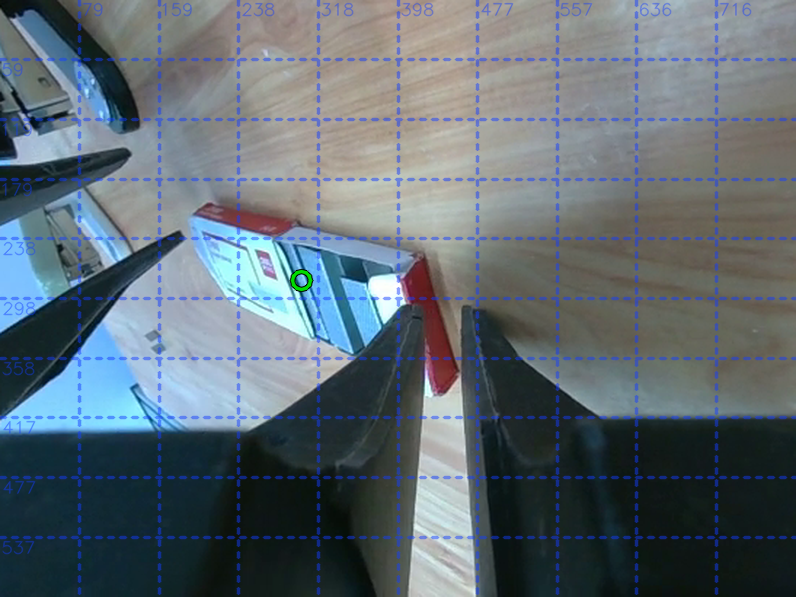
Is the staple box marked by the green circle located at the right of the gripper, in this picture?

nope

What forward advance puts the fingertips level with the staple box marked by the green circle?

about 0.032 metres

